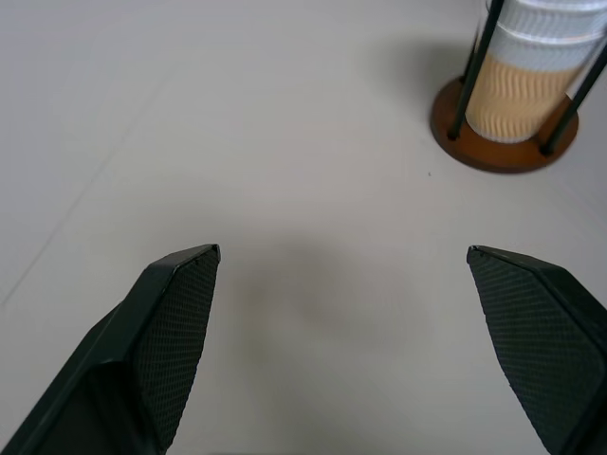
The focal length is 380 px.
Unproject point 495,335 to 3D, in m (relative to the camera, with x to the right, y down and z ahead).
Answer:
(0.046, 0.026, 0.089)

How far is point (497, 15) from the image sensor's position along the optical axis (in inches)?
8.18

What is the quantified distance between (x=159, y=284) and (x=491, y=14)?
233mm

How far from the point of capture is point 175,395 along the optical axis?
0.239 feet

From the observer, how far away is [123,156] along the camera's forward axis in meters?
0.324

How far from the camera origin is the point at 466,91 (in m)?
0.248

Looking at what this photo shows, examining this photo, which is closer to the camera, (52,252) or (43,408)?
(43,408)

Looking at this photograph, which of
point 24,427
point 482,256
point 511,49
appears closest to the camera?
point 24,427

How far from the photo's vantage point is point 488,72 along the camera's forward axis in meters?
0.237

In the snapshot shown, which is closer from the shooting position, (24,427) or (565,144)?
(24,427)

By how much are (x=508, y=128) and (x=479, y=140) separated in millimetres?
21

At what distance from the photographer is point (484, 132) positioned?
272 mm

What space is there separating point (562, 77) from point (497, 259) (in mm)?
202

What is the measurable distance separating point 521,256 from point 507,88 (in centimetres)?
19.5

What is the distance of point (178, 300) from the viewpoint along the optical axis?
74 millimetres

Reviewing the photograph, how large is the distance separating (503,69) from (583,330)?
0.714 ft

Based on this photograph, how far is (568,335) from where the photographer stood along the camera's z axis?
2.53 inches

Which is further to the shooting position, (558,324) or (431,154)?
(431,154)

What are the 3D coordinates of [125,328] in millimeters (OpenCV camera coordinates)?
(-29, 17, 62)

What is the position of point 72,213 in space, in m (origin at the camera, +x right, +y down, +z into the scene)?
(-0.187, -0.012, 0.300)

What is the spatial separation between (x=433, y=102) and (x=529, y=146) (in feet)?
0.252

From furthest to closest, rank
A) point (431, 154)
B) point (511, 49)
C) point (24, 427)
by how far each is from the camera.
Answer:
point (431, 154) > point (511, 49) > point (24, 427)

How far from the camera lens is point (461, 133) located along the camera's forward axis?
27.8 centimetres
